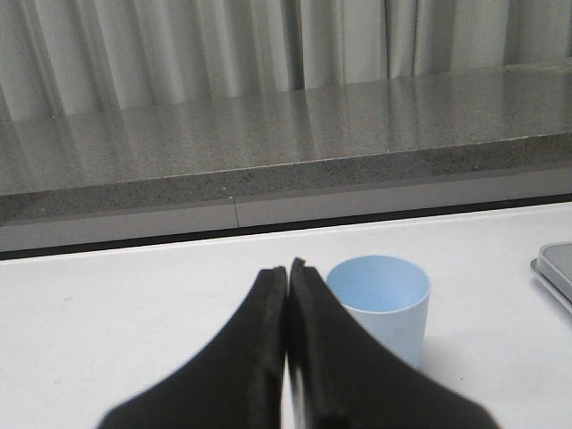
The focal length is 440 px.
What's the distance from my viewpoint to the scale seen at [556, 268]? Approximately 38.5 centimeters.
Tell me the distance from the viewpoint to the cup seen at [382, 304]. Approximately 36.3 centimeters.
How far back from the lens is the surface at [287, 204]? Approximately 58.5 centimeters.
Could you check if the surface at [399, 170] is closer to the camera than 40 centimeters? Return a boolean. False
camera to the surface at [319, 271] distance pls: Approximately 49.1 centimeters.
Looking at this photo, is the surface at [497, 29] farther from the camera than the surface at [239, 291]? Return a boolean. True
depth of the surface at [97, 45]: Approximately 113.4 centimeters.
